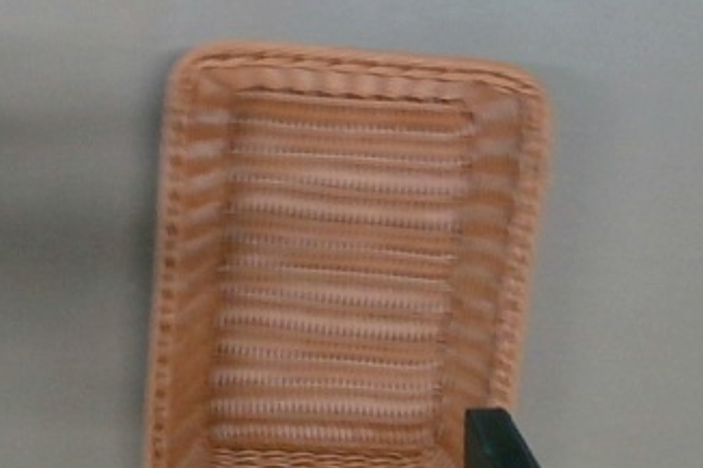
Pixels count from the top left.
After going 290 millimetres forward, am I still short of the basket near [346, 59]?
Yes

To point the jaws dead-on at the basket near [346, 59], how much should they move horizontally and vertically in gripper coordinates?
The sideways and vertical offset from the gripper's axis to the basket near [346, 59] is 6.0 centimetres to the right and 5.6 centimetres up.

